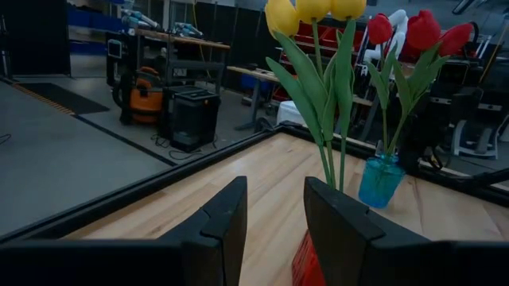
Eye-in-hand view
**Measure how far the red vase sits above or below the gripper's centerline in the wrist view. Report lengths in inches. Positive means up.**
-6.5

**The green stem located at <320, 147> — depth? Report lengths in inches.**
10.5

**How far does the TCP still need to travel forward to reach the level of the red vase? Report lengths in inches.**
4.6

**Does reaching the red vase mean moving the hand left or right?**
right

**How far across, left or right, is the green stem located at <320, 147> from the jaws? Report lengths in inches. Positive means right.**
2.2

